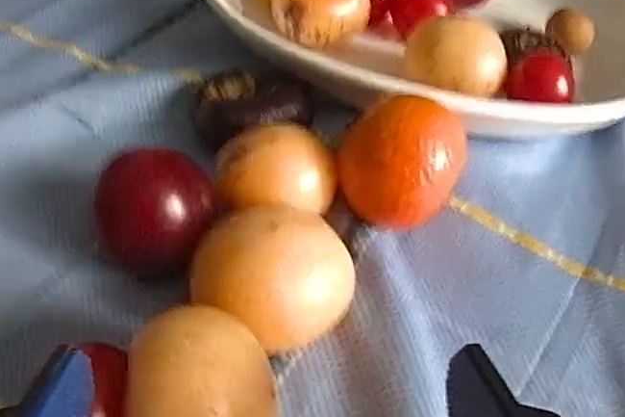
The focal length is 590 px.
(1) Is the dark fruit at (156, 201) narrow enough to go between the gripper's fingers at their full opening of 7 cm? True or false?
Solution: true
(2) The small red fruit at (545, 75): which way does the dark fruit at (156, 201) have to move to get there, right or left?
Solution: right
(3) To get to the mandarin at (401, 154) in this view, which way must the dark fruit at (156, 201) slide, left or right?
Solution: right
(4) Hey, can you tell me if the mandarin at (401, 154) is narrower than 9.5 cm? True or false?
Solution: true
